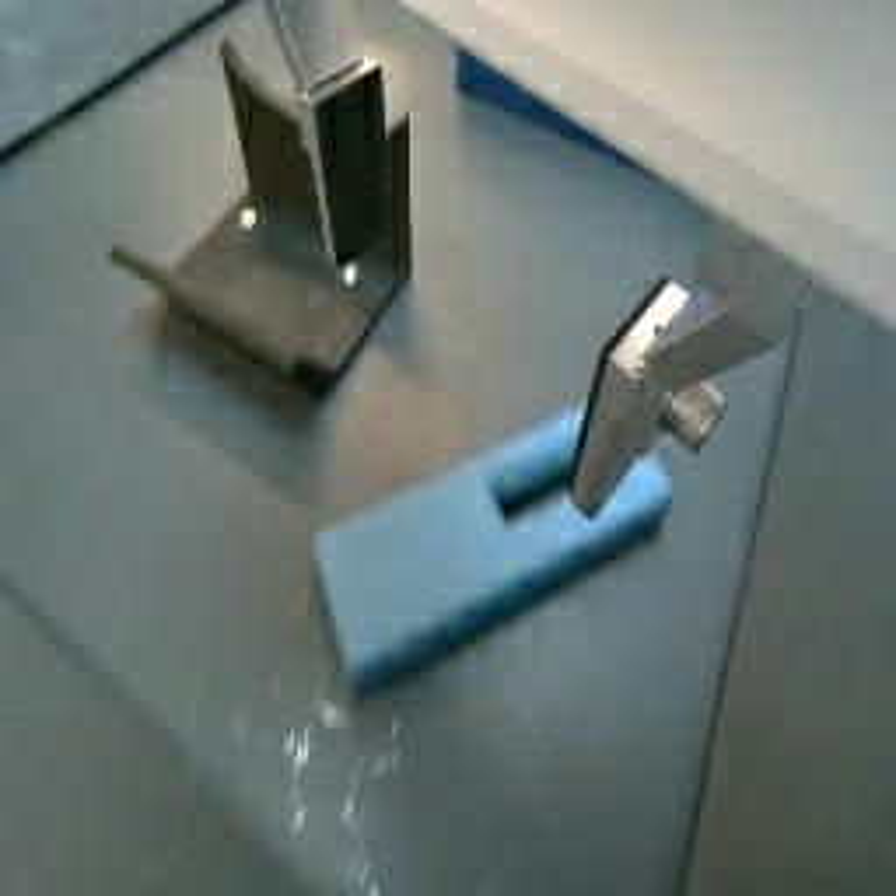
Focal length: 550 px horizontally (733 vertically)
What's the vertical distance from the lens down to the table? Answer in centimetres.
The camera is at 21.7 centimeters.
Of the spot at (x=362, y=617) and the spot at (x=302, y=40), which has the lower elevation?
It's the spot at (x=362, y=617).
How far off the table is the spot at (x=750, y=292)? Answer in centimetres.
Its height is 16.1 centimeters.
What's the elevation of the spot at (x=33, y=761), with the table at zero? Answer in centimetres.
Its height is 3.1 centimeters.
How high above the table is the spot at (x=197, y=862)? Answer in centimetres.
Its height is 2.2 centimeters.
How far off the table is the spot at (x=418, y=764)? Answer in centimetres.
Its height is 0.0 centimeters.
